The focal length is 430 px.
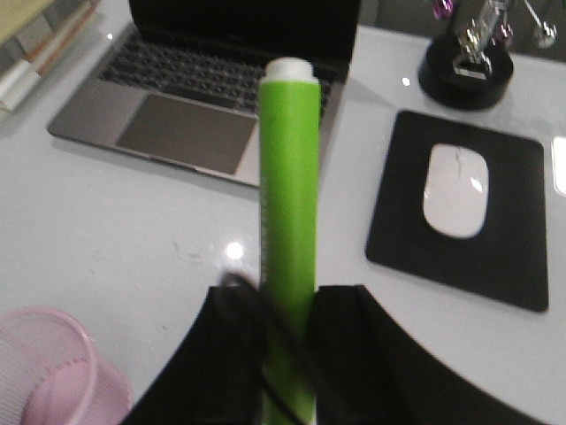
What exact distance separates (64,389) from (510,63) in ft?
1.89

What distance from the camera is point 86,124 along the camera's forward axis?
0.49 meters

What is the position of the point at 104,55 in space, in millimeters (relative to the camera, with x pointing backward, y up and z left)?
(-558, 187, 223)

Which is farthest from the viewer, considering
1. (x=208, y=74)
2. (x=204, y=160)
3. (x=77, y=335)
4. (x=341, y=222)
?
(x=208, y=74)

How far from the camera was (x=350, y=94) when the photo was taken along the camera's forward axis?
0.54 m

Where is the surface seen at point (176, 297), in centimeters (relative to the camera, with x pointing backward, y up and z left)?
(-38.7, -8.5, 9.2)

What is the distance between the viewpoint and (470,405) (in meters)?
0.07

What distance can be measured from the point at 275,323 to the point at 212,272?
0.31m

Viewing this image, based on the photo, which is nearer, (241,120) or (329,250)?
(329,250)

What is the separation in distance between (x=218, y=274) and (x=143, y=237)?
0.278 feet

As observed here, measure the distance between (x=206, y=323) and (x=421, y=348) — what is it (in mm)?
44

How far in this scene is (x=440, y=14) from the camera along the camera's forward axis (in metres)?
0.51

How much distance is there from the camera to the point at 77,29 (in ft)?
1.88

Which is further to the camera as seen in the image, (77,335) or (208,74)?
(208,74)

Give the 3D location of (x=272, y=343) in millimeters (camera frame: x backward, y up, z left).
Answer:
(-105, -34, 2)

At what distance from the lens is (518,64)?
0.58 metres

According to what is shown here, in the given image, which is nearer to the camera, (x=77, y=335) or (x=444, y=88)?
(x=77, y=335)

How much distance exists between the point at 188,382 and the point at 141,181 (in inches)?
16.10

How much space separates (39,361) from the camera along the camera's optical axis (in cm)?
31.6

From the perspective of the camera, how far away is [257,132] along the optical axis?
0.49 meters

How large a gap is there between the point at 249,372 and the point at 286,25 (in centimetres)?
52.6

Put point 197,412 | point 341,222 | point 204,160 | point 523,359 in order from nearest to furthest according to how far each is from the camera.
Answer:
point 197,412 < point 523,359 < point 341,222 < point 204,160

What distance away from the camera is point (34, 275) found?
39.8 centimetres
